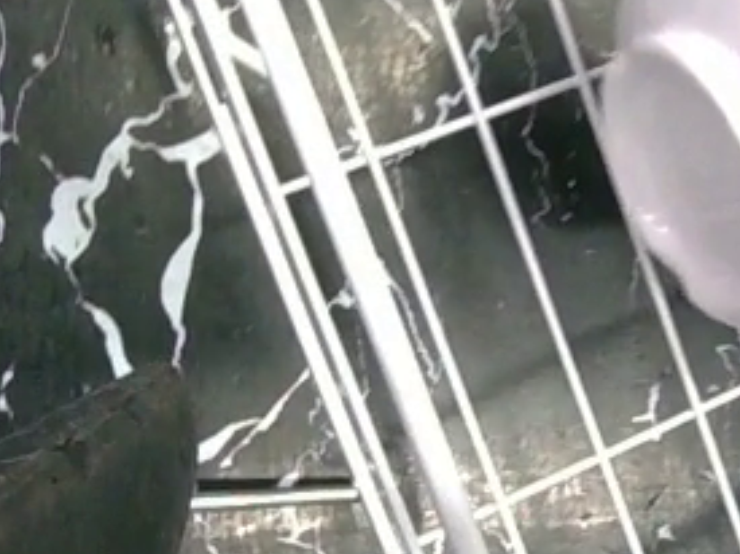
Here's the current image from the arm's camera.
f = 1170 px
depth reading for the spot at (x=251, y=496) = 298 mm
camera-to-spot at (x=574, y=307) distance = 315 mm
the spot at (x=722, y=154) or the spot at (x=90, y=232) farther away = The spot at (x=90, y=232)
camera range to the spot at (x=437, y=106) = 306 mm
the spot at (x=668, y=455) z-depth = 321 mm
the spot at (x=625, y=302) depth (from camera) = 317 mm
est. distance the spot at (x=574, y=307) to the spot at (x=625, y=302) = 15 mm
